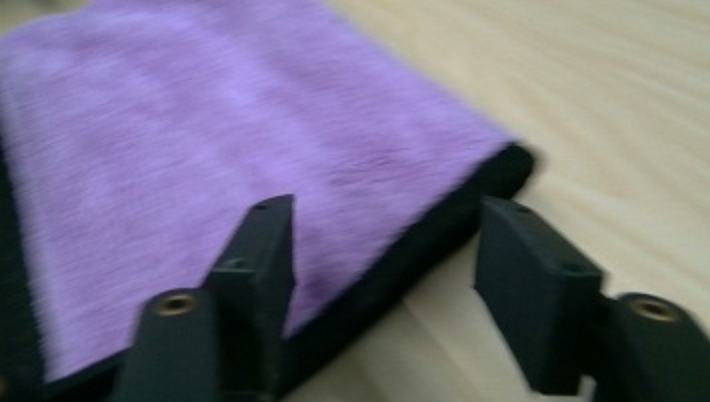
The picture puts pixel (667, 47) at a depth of one hundred eighty-nine millimetres.
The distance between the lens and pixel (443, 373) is one hundred nineteen millimetres.
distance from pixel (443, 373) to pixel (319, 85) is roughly one hundred fourteen millimetres
